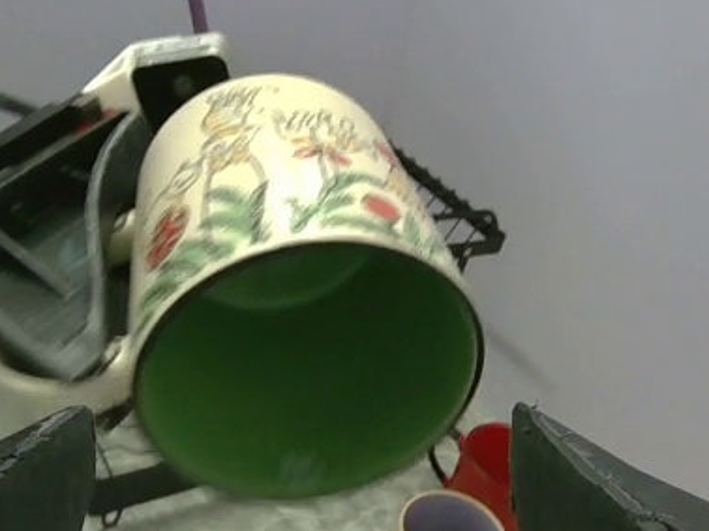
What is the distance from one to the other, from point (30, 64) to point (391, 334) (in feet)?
2.12

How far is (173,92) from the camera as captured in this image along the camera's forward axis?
305 millimetres

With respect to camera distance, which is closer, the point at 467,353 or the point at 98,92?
the point at 467,353

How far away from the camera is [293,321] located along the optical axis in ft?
0.84

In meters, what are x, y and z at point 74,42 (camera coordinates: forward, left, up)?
(0.753, 0.284, 0.225)

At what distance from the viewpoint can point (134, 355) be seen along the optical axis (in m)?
0.18

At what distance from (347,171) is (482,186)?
682mm

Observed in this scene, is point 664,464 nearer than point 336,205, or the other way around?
point 336,205

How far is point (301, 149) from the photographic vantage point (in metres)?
0.21

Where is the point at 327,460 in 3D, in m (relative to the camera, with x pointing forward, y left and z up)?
(0.225, 0.009, -0.061)

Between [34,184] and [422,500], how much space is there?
16.41 inches

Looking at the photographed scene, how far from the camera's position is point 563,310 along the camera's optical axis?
0.78 m

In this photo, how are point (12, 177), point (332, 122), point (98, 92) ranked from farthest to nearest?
point (98, 92)
point (12, 177)
point (332, 122)

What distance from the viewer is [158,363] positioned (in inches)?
8.15

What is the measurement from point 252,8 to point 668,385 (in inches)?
22.89

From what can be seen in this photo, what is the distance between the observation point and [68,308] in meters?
0.23

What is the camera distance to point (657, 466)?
2.271 feet

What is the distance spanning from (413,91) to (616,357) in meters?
0.43

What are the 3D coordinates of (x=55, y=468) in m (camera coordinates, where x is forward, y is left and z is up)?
(0.122, 0.052, -0.035)

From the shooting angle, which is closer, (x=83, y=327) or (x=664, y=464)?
(x=83, y=327)

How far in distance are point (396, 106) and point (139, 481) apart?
1.963 feet

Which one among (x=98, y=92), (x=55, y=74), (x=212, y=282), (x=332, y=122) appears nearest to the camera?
(x=212, y=282)

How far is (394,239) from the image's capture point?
0.607 feet
